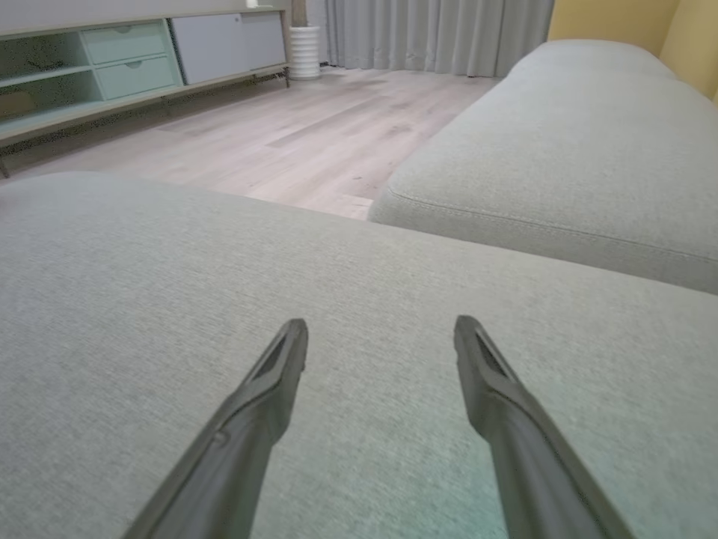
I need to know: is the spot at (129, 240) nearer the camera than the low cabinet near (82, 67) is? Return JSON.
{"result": true}

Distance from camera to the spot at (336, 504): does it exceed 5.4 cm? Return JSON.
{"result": true}

